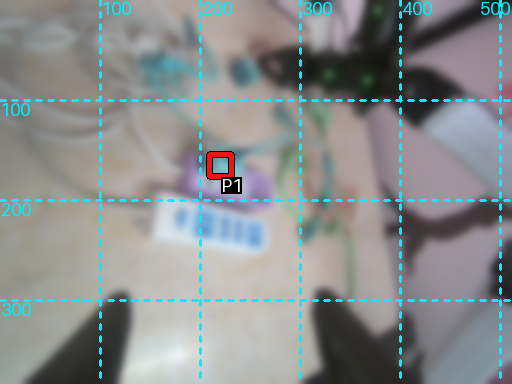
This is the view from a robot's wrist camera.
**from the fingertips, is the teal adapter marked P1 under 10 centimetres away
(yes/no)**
no

